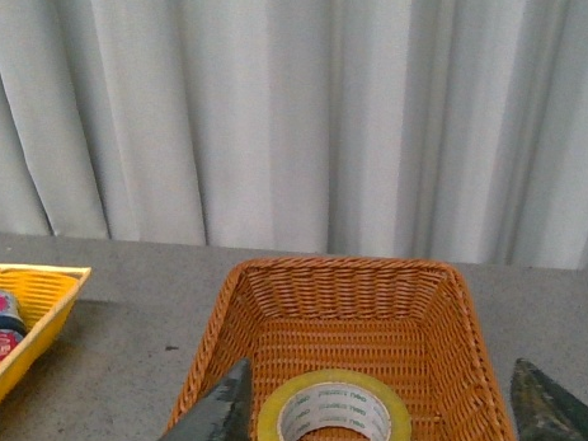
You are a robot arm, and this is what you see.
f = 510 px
> Can you tell how far the spot at pixel (387,140) is from the camera? Answer in mm. Roughly is fine. Format: JSON
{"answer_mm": 618}
> How far away does the spot at pixel (28,41) sit from the point where this was shot? Answer in mm. Roughly is fine. Format: JSON
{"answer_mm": 619}
> Estimate the extra distance from the camera to the spot at pixel (323,173) compared with the basket at pixel (437,353). Answer in mm. Roughly is fine. Format: JSON
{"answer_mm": 180}
> How far does the camera sit from the spot at pixel (333,304)? Answer in mm. Roughly is fine. Format: JSON
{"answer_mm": 552}
> what depth is the spot at pixel (19,413) at
Answer in mm. Roughly is fine. Format: JSON
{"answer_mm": 462}
